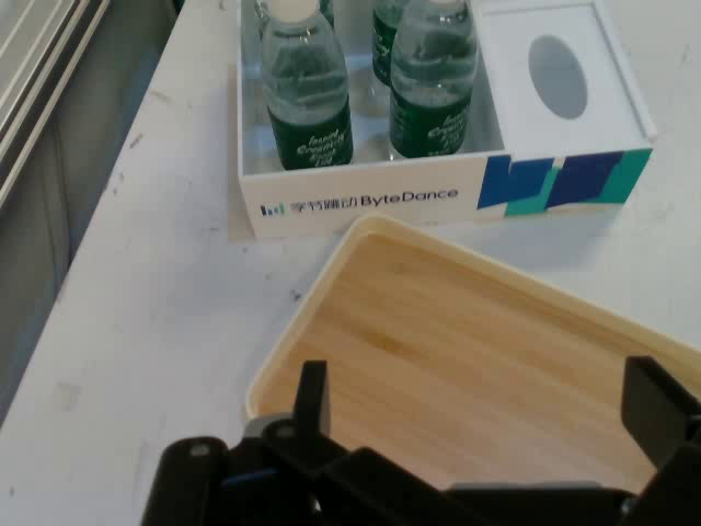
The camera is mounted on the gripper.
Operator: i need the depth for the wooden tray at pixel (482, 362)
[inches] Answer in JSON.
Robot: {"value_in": 18.8}
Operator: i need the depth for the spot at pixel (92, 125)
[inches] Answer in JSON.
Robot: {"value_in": 36.7}
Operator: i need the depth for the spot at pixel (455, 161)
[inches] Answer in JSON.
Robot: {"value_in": 18.6}
